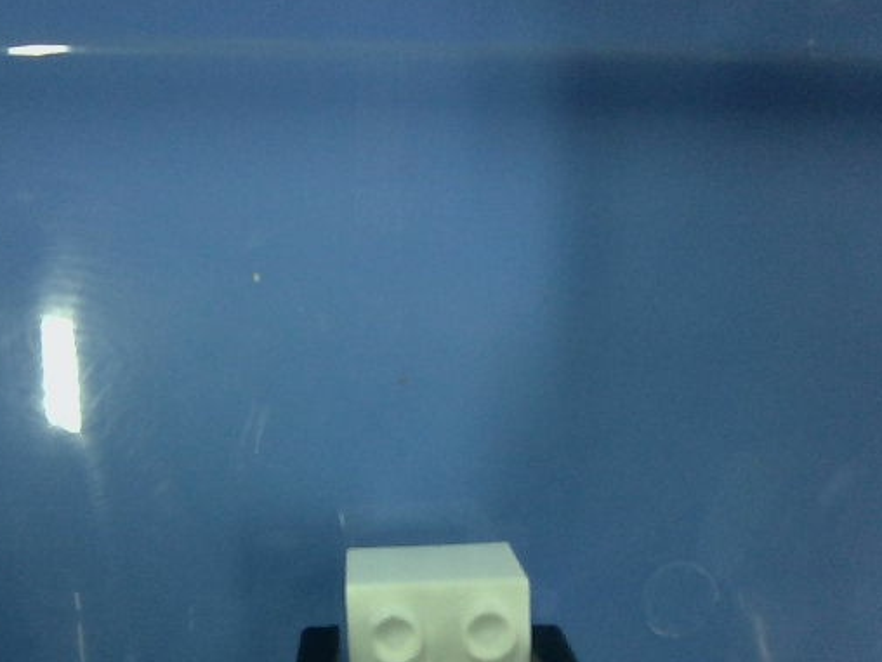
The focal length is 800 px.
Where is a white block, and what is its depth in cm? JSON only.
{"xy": [438, 614], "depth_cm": 14.3}
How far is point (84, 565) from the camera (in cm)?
16.0
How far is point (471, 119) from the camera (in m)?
0.151
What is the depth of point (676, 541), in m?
0.166
